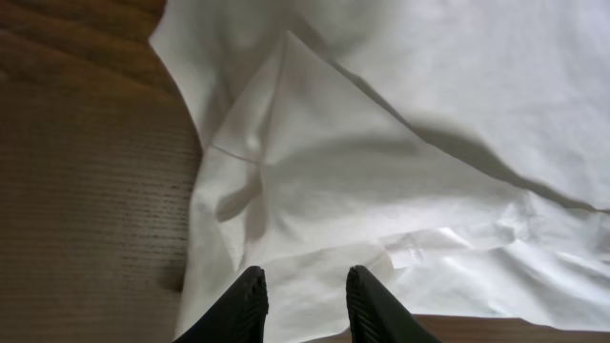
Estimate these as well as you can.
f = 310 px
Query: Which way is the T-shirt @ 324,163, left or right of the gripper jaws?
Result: Right
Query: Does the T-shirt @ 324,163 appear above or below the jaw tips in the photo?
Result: Above
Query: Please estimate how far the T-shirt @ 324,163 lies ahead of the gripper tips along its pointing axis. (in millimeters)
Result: Approx. 91 mm
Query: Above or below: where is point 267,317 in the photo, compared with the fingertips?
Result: Below
